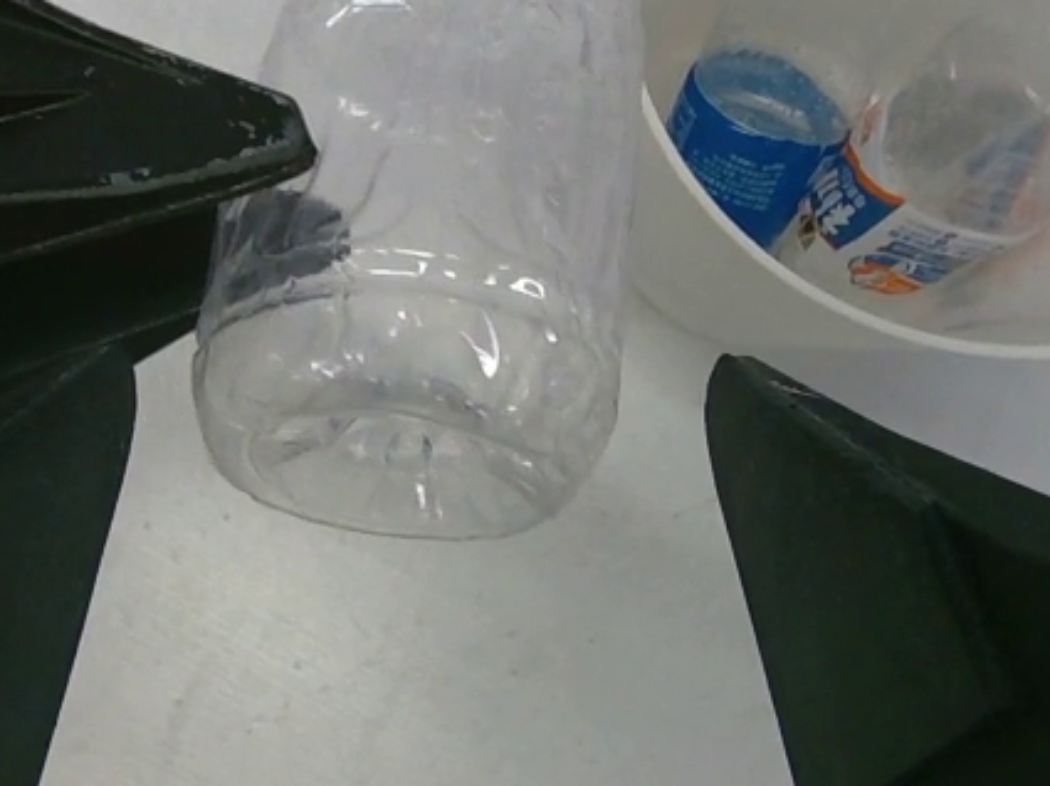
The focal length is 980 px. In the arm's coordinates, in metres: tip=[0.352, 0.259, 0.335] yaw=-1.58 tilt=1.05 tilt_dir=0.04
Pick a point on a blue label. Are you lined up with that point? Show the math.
Blue label: pixel (754, 174)
Going straight down, the gripper lands at: (415, 373)
Offset right in the picture ~ 0.110 m
Offset up in the picture ~ 0.089 m
Picture right, in the arm's axes = (cos(yaw), sin(yaw)) = (cos(-1.58), sin(-1.58)) = (-0.009, -1.000)
Picture up, in the arm's axes = (-sin(yaw), cos(yaw)) = (1.000, -0.009)
Move = offset right * picture right + offset up * picture up = 0.110 * (-0.009, -1.000) + 0.089 * (1.000, -0.009) = (0.088, -0.111) m
Target = tip + move = (0.352, 0.259) + (0.088, -0.111) = (0.440, 0.148) m
Length of the move = sqrt(0.088**2 + (-0.111)**2) = 0.142 m
Lined up (within 0.02 m)? 0.142 >= 0.02, so no
